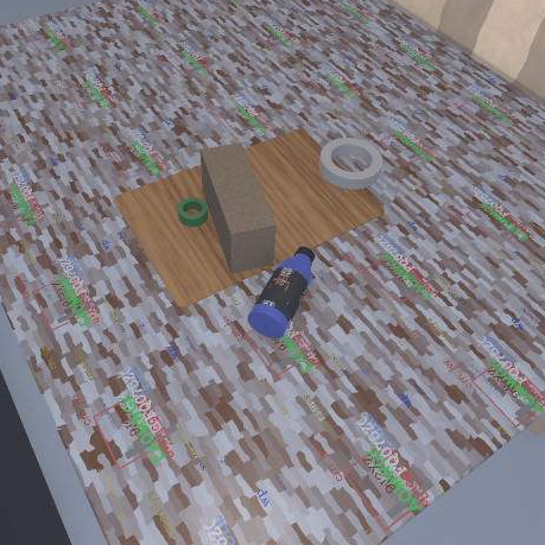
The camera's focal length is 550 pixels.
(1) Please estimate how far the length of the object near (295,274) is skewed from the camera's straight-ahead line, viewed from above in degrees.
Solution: 21
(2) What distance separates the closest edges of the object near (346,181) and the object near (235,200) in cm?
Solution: 15
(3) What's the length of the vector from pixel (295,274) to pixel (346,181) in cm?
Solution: 26
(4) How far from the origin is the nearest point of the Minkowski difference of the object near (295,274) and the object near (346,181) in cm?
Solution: 19
